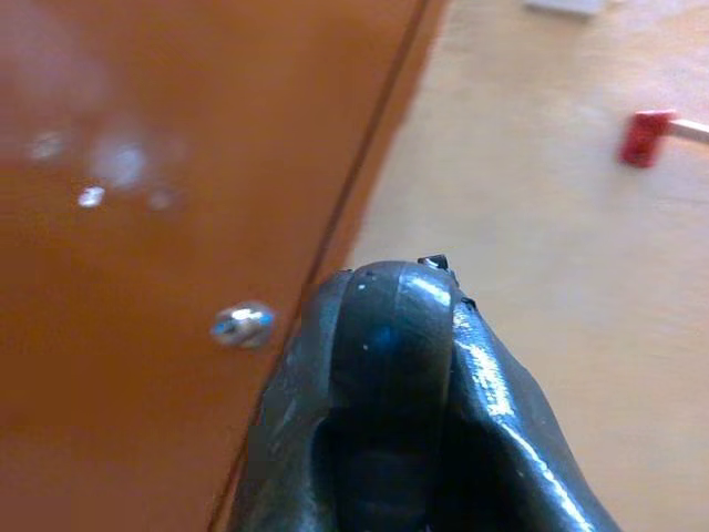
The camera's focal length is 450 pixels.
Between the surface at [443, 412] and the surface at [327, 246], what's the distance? Approx. 546mm.
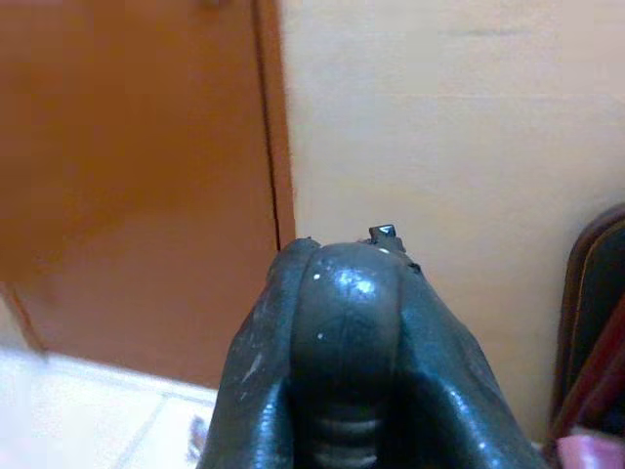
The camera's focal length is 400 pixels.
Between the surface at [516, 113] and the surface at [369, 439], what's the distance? Approx. 533mm.
